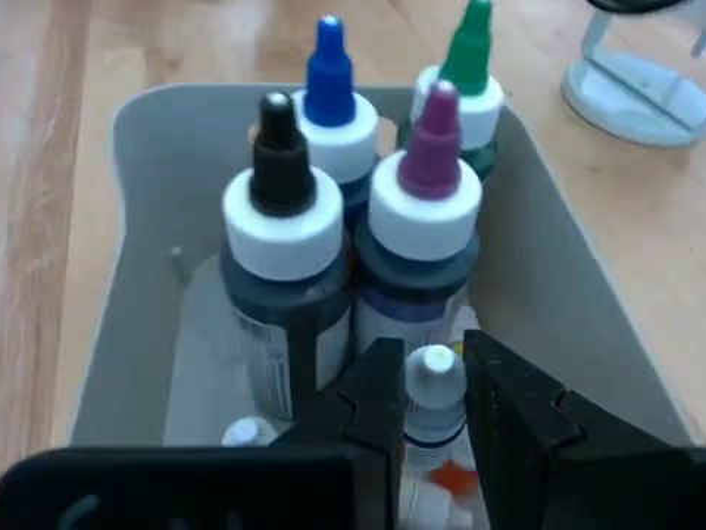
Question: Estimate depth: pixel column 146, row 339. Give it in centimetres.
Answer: Approximately 17 cm

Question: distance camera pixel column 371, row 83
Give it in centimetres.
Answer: Approximately 33 cm

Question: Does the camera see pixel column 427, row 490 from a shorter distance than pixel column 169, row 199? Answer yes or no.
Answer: Yes

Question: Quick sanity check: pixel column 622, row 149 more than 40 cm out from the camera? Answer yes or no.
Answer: No

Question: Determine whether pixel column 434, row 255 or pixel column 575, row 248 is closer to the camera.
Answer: Pixel column 434, row 255

